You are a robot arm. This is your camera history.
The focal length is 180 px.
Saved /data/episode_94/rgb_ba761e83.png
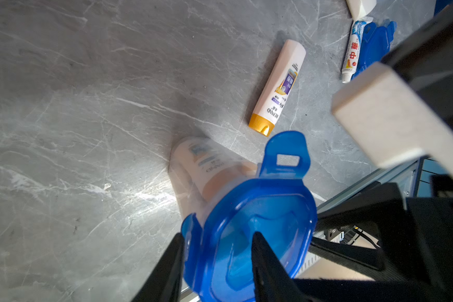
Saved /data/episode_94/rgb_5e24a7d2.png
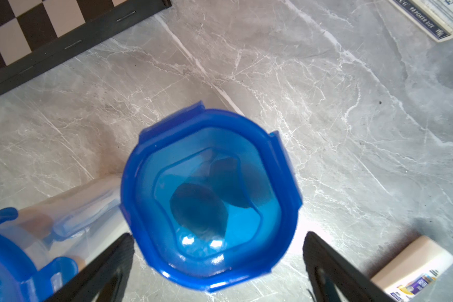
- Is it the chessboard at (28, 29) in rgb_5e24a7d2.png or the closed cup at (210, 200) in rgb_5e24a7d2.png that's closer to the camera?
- the closed cup
